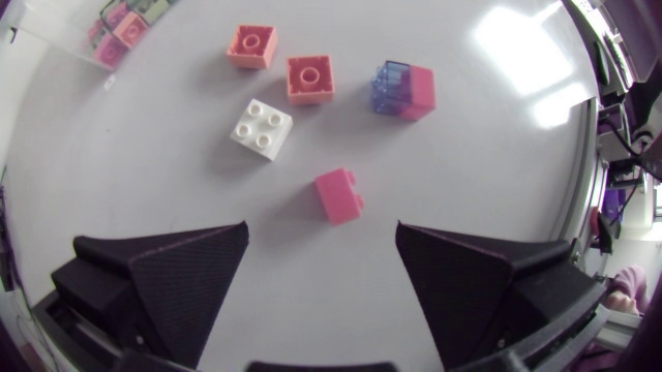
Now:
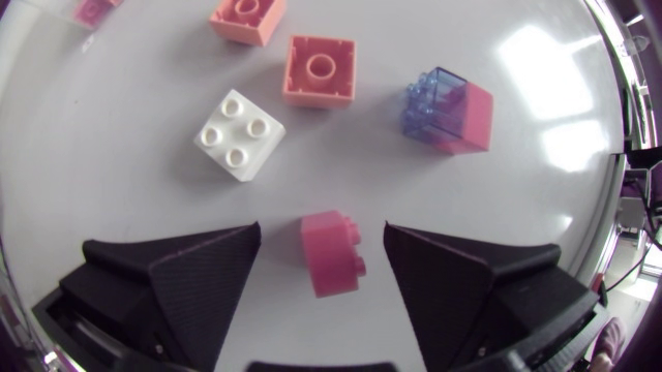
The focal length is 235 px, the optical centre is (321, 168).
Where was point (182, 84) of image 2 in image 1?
[210, 102]
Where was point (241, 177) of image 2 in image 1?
[268, 154]
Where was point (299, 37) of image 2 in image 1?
[292, 58]
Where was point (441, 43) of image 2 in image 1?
[393, 43]
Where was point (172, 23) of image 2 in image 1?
[190, 58]
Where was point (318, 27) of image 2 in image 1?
[302, 49]
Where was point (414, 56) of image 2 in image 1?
[374, 57]
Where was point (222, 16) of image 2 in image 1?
[235, 50]
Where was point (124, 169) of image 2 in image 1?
[167, 173]
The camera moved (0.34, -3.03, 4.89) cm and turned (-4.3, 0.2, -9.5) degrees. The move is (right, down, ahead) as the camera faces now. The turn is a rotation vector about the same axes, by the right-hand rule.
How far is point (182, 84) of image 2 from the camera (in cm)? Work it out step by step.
Match in image 1: (210, 102)
Lens distortion: too large to triangulate
Estimated depth: about 11.7 cm
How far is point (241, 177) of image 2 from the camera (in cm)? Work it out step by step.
Match in image 1: (268, 154)
Lens distortion: small
With the camera's turn undone = (268, 154) rotated by (4.3, -0.2, 9.5) degrees = (271, 128)
Parallax in y = 128 - 177 = -49 px
Pixels from centre = 128 - 168 = -40 px
Depth = (focal length * move down - pixels from centre * move ahead) / parallax = (235 * (-3.03) - (-40) * 4.89) / (-49) = (-712.05 - (-195.6)) / (-49) = -516.45 / (-49) = 10.5 cm
